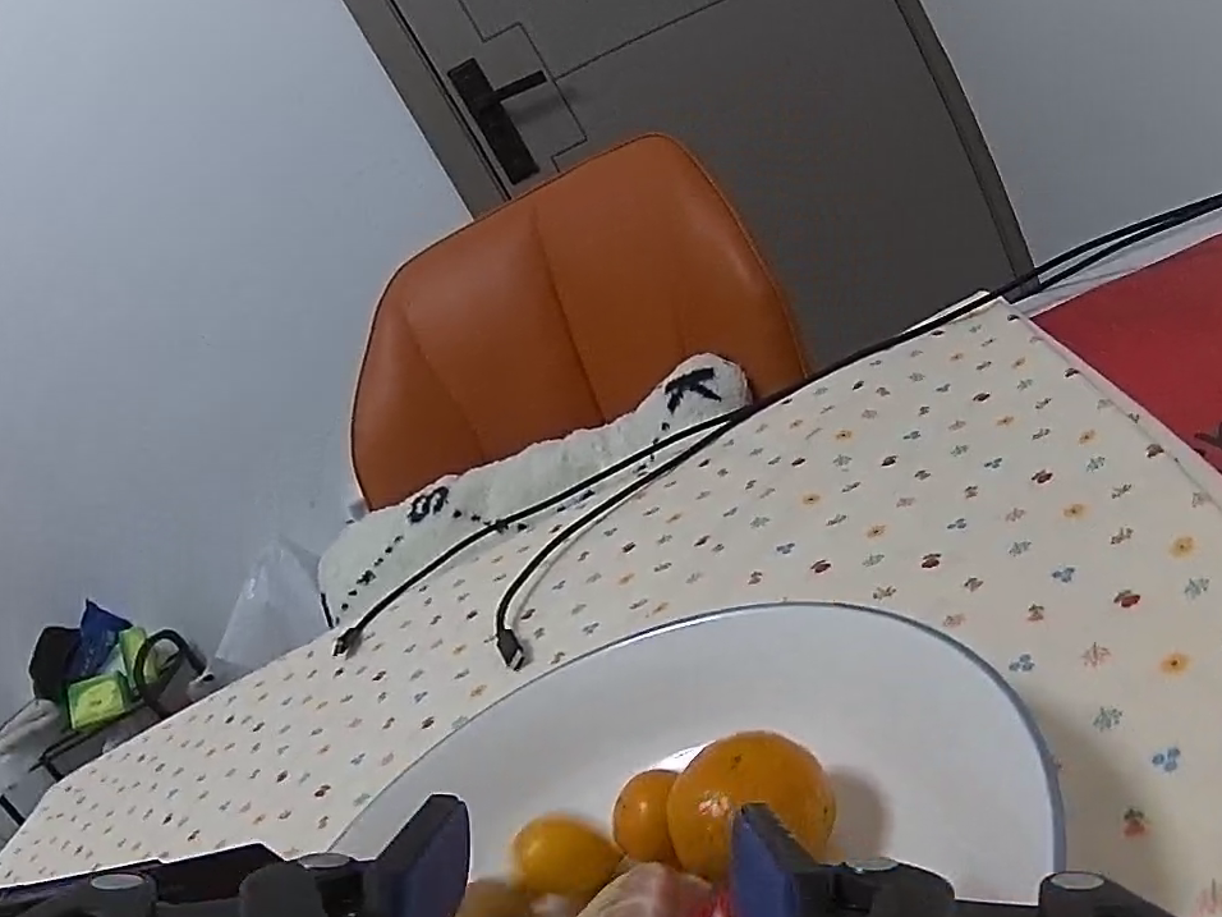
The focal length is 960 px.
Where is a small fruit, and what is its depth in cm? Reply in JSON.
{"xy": [556, 857], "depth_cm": 23.1}
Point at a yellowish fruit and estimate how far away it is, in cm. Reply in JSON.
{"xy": [762, 765], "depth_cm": 21.1}
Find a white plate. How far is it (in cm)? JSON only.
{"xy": [933, 753], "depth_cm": 20.2}
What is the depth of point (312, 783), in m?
0.406
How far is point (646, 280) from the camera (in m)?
0.803
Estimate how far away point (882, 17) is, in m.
1.400
